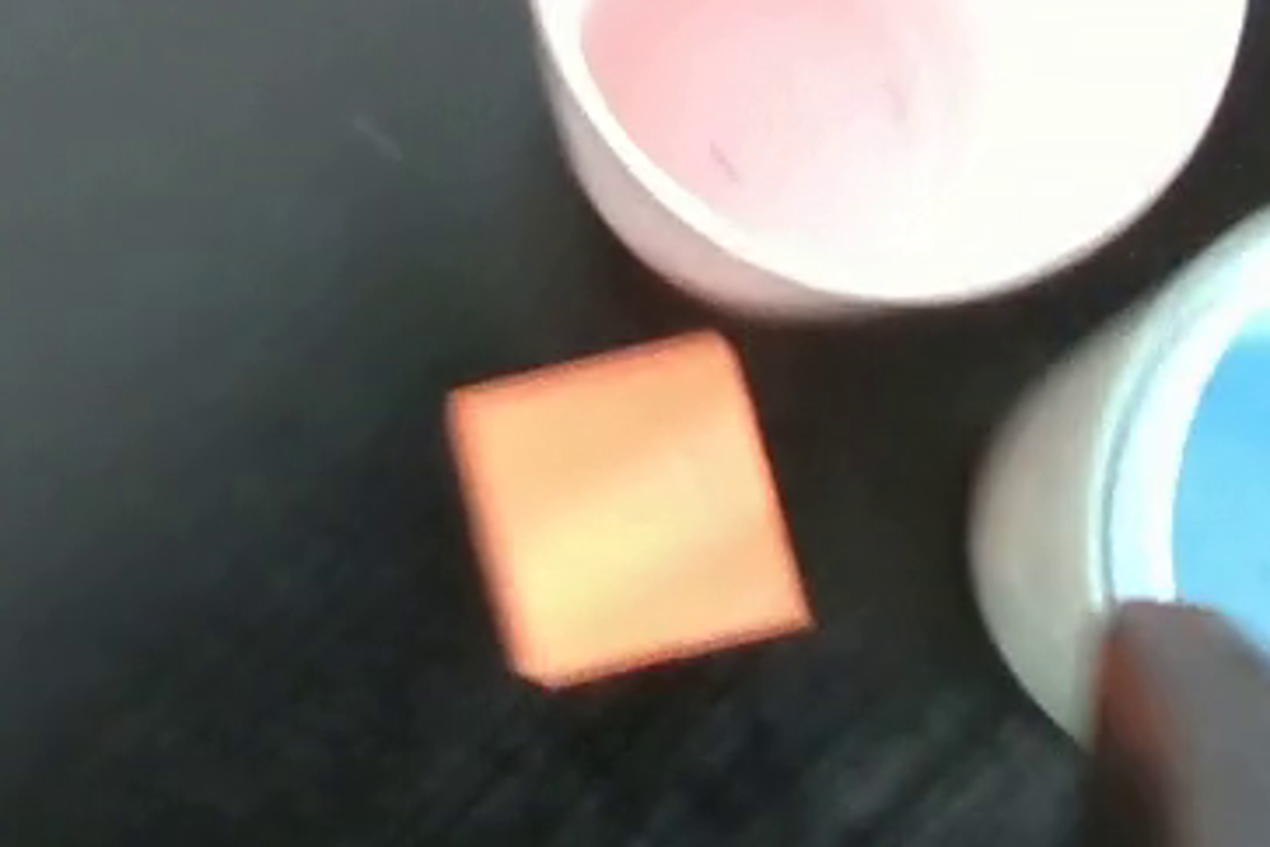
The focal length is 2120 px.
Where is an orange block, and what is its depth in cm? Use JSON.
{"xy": [628, 519], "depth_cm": 30.9}
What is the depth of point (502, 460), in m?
0.311
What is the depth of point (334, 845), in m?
0.318
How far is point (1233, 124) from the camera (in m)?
0.353
